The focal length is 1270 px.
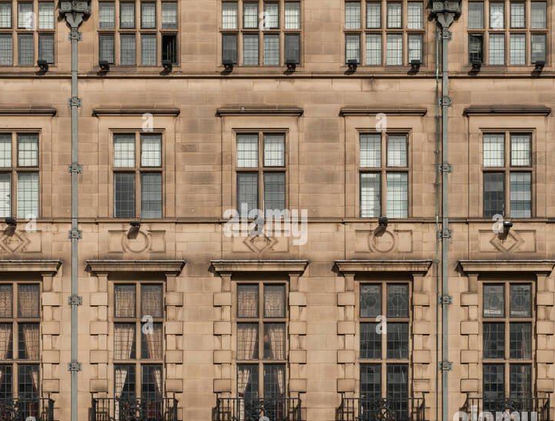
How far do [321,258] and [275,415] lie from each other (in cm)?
448

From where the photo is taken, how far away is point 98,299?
35.0m

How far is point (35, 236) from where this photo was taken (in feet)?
116

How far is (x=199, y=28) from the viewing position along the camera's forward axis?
118 ft

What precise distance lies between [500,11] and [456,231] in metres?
6.40

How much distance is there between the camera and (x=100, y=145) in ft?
117

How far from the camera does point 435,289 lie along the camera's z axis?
3502cm

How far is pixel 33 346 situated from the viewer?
35005mm

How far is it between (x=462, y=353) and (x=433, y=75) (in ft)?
25.6

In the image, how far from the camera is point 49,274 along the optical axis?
35.0 m

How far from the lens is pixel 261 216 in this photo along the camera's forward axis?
116 ft

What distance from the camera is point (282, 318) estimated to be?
34.9 m

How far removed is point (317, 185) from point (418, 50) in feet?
15.7

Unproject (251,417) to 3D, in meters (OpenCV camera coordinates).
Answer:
(-0.70, 5.61, 34.33)

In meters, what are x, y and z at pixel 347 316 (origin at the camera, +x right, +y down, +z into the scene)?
(1.92, 2.91, 34.87)

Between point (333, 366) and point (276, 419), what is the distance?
2132 mm

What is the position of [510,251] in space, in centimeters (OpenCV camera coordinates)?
(644, 114, 3529)

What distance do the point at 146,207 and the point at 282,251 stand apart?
4019 millimetres
